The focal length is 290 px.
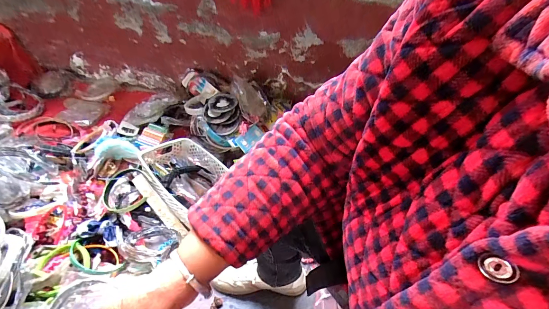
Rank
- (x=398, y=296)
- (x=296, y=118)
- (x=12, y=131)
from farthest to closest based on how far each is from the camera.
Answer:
(x=12, y=131) > (x=296, y=118) > (x=398, y=296)

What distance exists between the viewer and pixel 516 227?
14.4 cm

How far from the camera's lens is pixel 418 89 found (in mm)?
190

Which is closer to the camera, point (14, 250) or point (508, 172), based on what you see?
point (508, 172)

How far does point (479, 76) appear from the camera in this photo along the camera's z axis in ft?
0.569

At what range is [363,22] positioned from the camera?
989mm

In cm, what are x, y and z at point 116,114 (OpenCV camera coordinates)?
(-71.5, -18.0, 131.9)

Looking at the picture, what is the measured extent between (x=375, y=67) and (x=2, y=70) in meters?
1.627

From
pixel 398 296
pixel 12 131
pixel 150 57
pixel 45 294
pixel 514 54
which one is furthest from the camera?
pixel 150 57

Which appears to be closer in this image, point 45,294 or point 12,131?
point 45,294

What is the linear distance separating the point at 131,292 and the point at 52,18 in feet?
4.073

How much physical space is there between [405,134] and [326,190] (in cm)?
15.0

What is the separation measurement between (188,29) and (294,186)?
1.131m

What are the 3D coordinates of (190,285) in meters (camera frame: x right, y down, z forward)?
(-0.083, 0.128, 0.285)

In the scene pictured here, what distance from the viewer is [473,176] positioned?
167 millimetres

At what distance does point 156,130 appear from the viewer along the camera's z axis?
42.12 inches

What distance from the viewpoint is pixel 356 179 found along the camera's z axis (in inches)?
10.55

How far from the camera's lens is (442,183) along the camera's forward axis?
186mm

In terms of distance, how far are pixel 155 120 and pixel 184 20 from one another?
17.04 inches

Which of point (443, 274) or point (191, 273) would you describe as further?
point (191, 273)

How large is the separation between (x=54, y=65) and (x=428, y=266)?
5.865 feet

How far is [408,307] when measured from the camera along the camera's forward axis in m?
0.183

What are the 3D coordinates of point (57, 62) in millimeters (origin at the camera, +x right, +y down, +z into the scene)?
(-1056, -449, 1416)
